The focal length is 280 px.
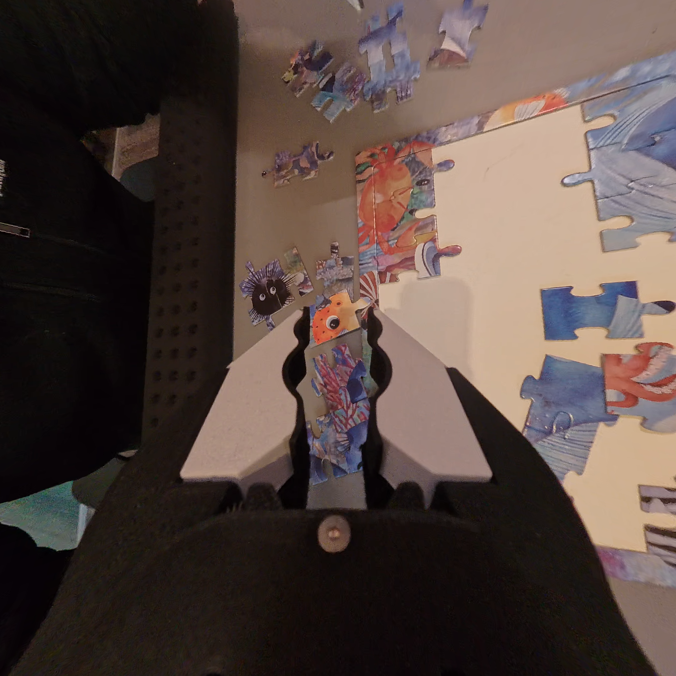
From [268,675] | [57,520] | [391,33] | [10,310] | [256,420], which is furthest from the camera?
[57,520]

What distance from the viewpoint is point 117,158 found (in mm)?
1618

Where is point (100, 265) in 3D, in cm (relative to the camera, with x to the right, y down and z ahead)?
(-22.4, -6.8, 26.7)

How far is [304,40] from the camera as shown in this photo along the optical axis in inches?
11.04

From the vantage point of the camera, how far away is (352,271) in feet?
0.771

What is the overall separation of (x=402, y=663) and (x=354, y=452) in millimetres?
187

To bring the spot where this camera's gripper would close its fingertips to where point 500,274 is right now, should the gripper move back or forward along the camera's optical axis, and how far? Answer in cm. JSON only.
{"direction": "forward", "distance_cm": 4.2}

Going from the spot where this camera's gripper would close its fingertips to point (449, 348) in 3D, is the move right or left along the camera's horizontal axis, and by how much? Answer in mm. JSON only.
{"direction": "right", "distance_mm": 78}

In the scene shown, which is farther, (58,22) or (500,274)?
(58,22)

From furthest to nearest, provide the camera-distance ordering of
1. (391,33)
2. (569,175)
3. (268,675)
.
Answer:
1. (391,33)
2. (569,175)
3. (268,675)

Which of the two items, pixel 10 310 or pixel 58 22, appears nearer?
pixel 10 310

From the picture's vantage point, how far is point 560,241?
18.4 centimetres

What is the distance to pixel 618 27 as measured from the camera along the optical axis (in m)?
0.184

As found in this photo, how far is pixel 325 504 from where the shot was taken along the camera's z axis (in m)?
0.221

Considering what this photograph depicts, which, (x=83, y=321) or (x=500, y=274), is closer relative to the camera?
(x=500, y=274)

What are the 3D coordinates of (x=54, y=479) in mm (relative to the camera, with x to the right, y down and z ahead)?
(-268, 133, 268)

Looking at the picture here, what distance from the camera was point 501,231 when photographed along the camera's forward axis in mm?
197

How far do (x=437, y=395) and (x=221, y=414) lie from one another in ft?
0.200

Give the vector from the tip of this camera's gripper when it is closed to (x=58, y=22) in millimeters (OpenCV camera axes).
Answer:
(-244, -260, 94)

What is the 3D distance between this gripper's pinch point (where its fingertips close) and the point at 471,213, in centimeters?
13.3

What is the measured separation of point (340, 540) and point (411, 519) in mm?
14

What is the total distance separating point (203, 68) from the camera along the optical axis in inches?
11.82

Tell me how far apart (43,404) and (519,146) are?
41.5 cm

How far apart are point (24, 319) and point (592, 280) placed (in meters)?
0.404

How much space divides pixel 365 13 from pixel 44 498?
2.219 m

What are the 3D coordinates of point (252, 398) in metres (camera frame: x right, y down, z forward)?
(-0.024, 0.017, 0.081)

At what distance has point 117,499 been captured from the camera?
0.058 metres
